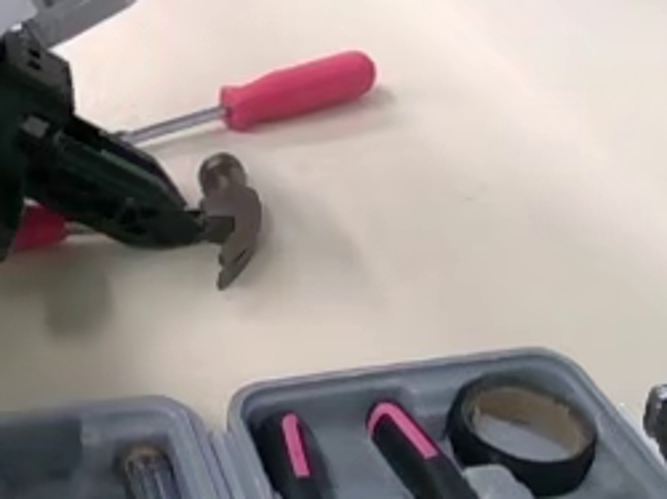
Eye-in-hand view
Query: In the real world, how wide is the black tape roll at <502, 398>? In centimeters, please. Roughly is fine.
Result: 4 cm.
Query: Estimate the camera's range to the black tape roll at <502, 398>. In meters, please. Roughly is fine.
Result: 0.32 m.
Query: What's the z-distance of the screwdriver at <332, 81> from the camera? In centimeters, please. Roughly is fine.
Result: 49 cm.
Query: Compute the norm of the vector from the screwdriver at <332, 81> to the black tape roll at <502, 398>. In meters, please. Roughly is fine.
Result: 0.23 m.
